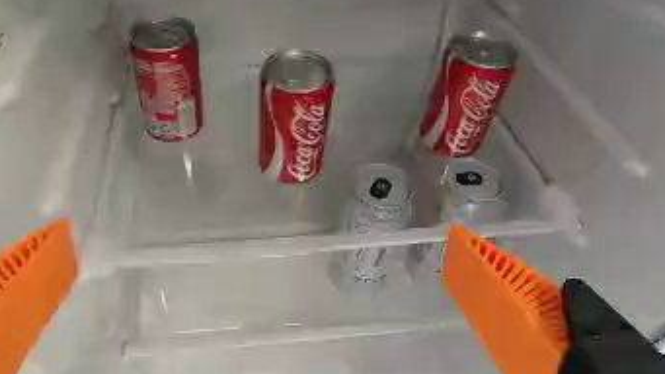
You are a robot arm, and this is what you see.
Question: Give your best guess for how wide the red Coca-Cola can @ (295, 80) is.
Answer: 0.053 m

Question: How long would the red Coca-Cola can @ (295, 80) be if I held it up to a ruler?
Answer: 0.110 m

